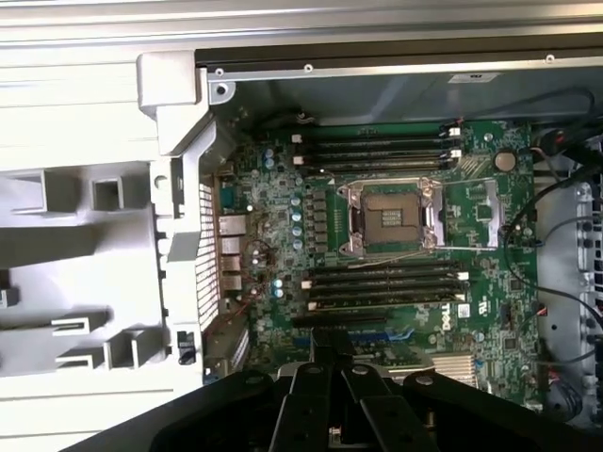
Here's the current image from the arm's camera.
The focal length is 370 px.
* **shallower of the spot at (488, 40) and the spot at (241, 311):** the spot at (488, 40)
* **the spot at (304, 275) or the spot at (158, 191) nearer camera:** the spot at (158, 191)
* **measured depth of the spot at (137, 125):** 37 centimetres
